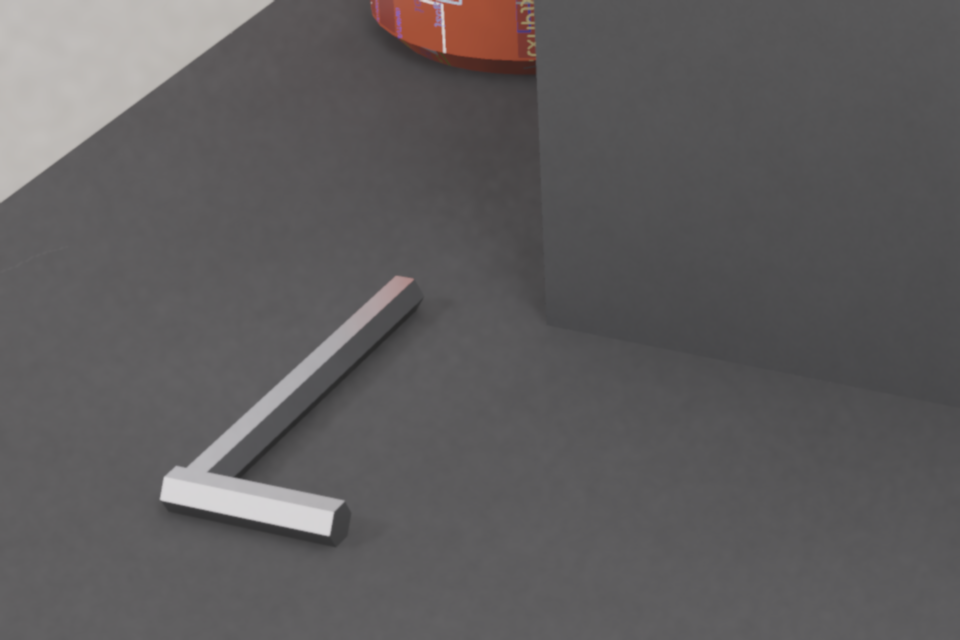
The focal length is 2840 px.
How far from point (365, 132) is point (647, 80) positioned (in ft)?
0.449

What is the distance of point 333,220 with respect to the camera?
1.974 feet

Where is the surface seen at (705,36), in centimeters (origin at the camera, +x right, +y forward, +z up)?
(4.0, 50.9, 5.1)

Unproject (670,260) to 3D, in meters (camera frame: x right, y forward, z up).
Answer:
(0.036, 0.533, 0.011)

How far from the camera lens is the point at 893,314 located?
20.27 inches

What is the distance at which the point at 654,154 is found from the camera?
525mm

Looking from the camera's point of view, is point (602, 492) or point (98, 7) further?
point (98, 7)

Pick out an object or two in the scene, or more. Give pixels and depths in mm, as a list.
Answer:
- hex key (272, 420): 512 mm

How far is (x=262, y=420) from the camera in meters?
0.510

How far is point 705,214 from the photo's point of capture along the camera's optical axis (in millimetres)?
525

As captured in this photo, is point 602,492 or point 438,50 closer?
point 602,492

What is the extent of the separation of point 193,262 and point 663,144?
0.114 meters

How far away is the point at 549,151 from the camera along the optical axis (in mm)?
536

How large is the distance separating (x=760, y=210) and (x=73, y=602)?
0.144m

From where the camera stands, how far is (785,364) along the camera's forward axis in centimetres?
53.1

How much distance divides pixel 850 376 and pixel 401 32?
0.192 meters

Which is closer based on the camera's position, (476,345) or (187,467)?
(187,467)

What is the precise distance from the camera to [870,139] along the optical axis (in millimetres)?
502
